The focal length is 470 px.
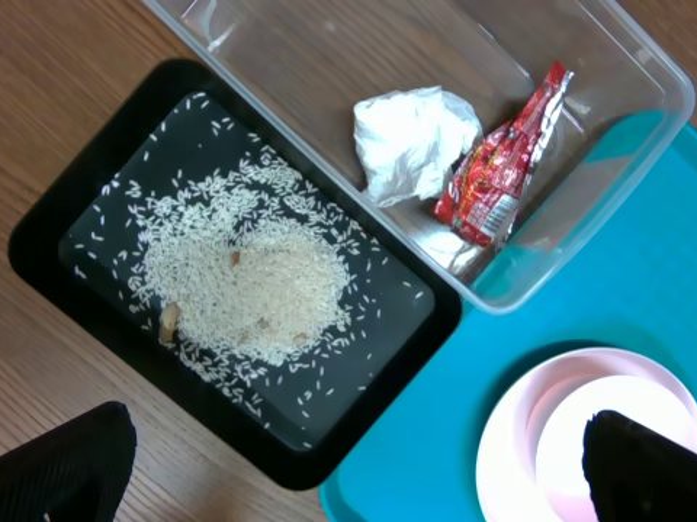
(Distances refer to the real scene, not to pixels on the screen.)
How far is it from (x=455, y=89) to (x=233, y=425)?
1.007ft

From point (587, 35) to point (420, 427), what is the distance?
0.978ft

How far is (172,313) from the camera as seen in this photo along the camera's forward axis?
0.355 metres

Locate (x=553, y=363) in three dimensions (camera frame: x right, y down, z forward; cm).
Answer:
(15.8, 7.9, 35.6)

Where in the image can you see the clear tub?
(651,87)

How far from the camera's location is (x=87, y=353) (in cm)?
36.0

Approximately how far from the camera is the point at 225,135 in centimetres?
35.5

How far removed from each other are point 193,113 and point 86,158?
8.1cm

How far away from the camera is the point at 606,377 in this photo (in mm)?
348

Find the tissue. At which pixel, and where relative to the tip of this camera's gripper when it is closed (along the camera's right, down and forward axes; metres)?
[404, 138], offset (0.036, -0.117, 0.223)

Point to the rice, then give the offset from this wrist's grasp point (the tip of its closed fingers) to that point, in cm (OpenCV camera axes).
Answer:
(246, 283), offset (-7.9, -1.7, 26.3)

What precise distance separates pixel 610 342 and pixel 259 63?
0.353 m

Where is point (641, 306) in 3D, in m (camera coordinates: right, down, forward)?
(0.237, 0.037, 0.372)

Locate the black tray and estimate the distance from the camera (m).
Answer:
(55,218), 0.336 m

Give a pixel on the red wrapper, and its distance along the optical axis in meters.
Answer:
(506, 166), 0.330 meters

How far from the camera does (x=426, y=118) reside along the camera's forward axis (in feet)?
1.030

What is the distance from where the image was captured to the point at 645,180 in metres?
0.368

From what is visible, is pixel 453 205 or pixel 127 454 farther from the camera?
pixel 453 205

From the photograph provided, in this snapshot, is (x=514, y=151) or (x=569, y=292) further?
(x=569, y=292)

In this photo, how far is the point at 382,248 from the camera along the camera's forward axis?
0.362m

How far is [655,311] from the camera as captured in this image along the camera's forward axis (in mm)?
373

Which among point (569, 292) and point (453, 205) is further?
point (569, 292)
